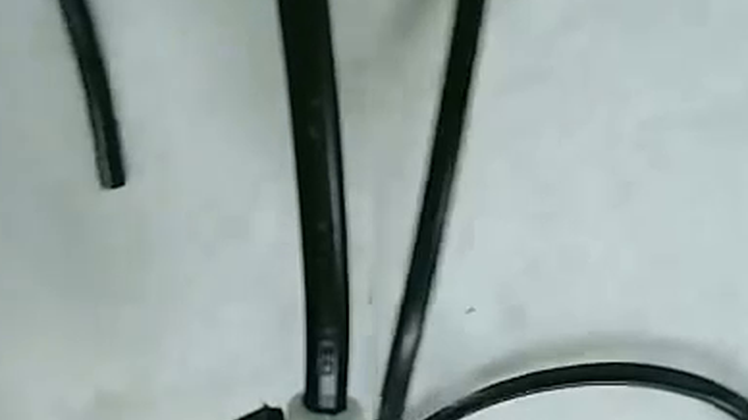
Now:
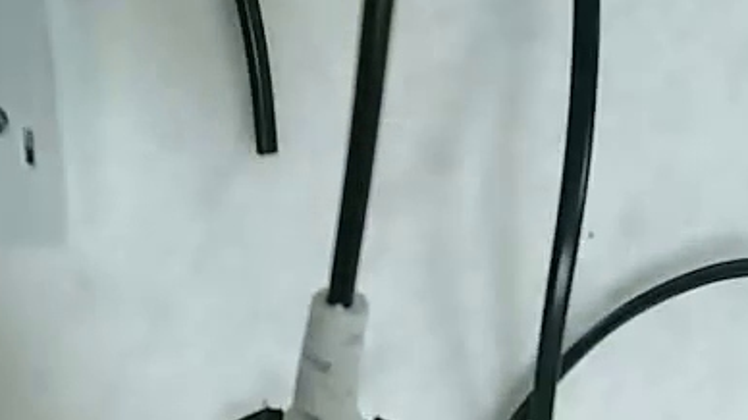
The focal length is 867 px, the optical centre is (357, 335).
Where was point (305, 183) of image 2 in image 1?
[152, 220]
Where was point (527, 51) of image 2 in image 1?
[398, 118]
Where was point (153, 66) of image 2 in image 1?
out of view
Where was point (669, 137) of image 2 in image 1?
[558, 231]
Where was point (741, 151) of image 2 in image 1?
[640, 257]
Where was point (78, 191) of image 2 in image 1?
out of view
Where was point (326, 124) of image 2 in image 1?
[173, 164]
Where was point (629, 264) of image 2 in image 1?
[501, 351]
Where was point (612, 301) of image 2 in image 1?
[479, 382]
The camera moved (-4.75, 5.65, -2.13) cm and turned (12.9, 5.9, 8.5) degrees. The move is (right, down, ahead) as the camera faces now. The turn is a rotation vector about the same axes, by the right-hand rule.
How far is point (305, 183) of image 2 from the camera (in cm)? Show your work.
Match in image 1: (152, 220)
Lens distortion: small
With the camera's turn undone = (152, 220) rotated by (-12.9, -5.9, -8.5) degrees = (54, 454)
Shift in y = 454 - 183 = 271 px
Pixels from centre = 454 - 335 = 119 px
Depth = (focal length × move down - pixels from centre × move ahead) / shift = (867 × 5.65 - 119 × (-2.13)) / 271 = (4898.55 - (-253.47)) / 271 = 5152.02 / 271 = 19.0 cm
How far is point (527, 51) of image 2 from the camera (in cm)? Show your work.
Match in image 1: (398, 118)
Lens distortion: small
With the camera's turn undone = (398, 118) rotated by (-12.9, -5.9, -8.5) degrees = (291, 320)
Shift in y = 320 - 51 = 269 px
Pixels from centre = 320 - 335 = -15 px
Depth = (focal length × move down - pixels from centre × move ahead) / shift = (867 × 5.65 - (-15) × (-2.13)) / 269 = (4898.55 - 31.95) / 269 = 4866.6 / 269 = 18.1 cm
